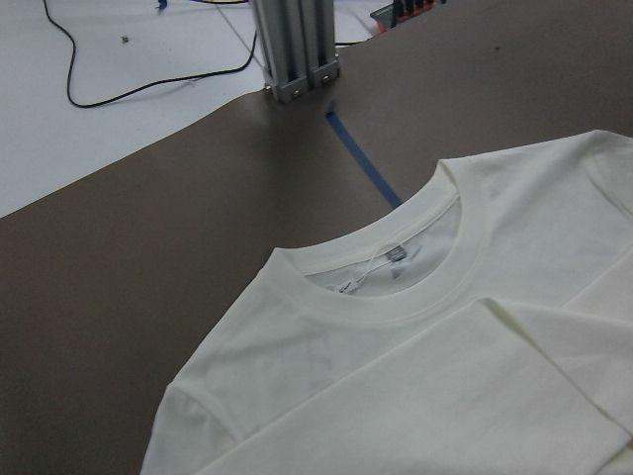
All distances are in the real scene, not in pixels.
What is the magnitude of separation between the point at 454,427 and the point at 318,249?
6.49 inches

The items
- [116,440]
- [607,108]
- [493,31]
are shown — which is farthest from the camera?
[493,31]

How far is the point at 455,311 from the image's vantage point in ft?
1.156

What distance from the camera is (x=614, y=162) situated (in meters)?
0.398

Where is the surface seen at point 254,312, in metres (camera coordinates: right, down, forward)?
(-0.049, 0.056, 0.359)

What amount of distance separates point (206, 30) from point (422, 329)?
1.677ft

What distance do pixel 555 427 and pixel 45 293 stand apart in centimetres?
39.8

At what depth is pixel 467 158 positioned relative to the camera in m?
0.402

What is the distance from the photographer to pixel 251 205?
0.399 metres

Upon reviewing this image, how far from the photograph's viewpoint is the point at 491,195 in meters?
0.391

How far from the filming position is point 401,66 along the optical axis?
45.2 cm

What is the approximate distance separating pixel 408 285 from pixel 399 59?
234mm

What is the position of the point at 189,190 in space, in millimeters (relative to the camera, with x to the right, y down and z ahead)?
(-113, -44, 407)

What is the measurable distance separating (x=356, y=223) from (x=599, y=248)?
196 mm

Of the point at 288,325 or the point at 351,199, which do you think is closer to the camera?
the point at 288,325

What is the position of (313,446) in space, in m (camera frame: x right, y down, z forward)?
(-0.003, 0.143, 0.318)

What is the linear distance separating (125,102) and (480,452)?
0.550 meters

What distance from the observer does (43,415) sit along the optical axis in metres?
0.336

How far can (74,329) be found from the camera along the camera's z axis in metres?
0.361

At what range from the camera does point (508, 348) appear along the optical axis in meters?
0.339

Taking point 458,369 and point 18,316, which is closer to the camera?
point 458,369

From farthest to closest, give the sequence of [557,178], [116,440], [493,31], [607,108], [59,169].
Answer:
1. [59,169]
2. [493,31]
3. [607,108]
4. [557,178]
5. [116,440]

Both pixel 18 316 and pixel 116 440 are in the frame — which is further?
pixel 18 316
